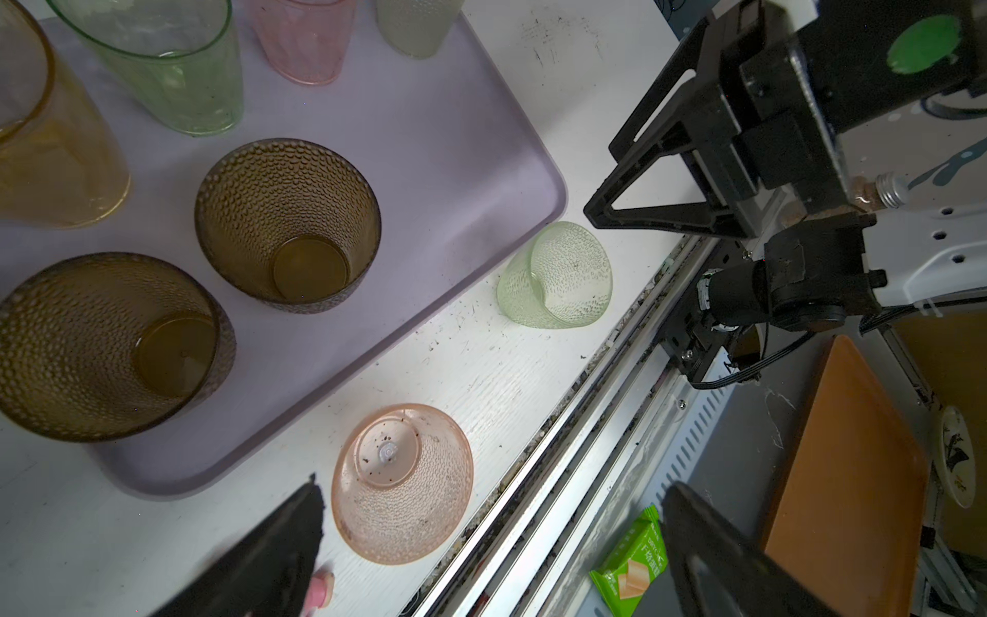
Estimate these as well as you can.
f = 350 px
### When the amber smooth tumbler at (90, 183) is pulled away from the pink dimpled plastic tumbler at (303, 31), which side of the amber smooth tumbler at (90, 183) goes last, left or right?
Right

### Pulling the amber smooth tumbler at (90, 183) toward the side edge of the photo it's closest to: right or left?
Left

